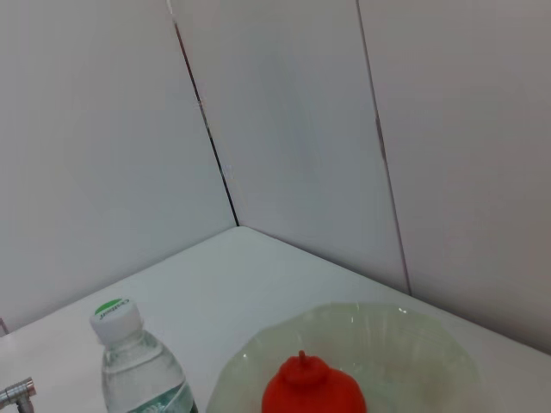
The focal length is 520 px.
sensor-to-bottle distance: 37.1cm.
